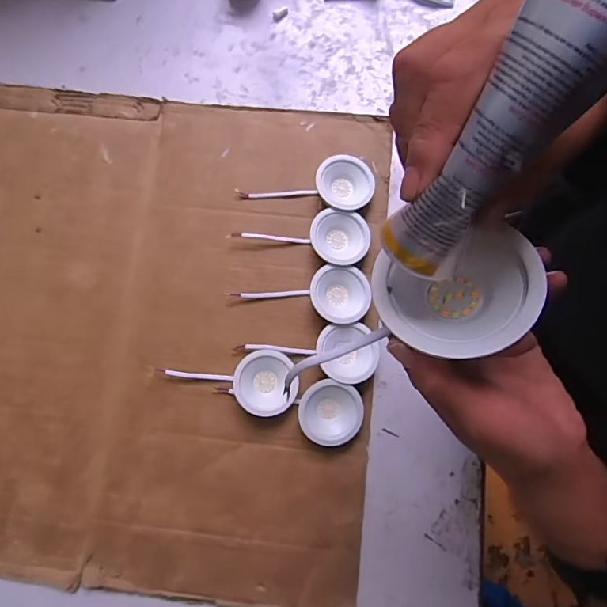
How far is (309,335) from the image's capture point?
54.8cm

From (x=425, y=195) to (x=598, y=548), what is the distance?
0.668ft

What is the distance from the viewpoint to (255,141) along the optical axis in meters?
0.59

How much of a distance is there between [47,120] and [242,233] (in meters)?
0.32

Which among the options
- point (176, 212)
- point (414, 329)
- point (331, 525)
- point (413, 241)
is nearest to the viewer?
point (413, 241)

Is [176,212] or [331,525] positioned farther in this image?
[176,212]

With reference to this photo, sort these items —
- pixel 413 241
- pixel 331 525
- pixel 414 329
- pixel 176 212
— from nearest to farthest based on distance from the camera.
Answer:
pixel 413 241
pixel 414 329
pixel 331 525
pixel 176 212

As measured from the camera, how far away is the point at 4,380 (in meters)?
0.56

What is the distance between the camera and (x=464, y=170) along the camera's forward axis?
0.487ft

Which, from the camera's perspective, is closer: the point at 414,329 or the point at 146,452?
the point at 414,329

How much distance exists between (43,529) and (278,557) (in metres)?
0.27

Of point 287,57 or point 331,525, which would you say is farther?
point 287,57

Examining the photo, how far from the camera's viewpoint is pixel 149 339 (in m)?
0.56

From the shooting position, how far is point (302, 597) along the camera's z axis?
504mm

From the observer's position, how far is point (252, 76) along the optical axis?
2.023 feet

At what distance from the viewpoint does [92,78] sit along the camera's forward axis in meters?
0.63

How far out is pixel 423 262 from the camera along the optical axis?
0.571 ft

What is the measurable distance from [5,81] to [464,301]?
70.6cm

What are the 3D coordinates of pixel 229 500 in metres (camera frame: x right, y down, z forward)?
(-0.084, 0.223, 0.525)

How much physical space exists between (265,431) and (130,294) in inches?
9.27

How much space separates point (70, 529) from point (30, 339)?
230mm

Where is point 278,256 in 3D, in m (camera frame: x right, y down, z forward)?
(-0.030, -0.059, 0.569)

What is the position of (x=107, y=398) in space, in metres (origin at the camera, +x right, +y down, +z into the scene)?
(-0.235, 0.113, 0.551)
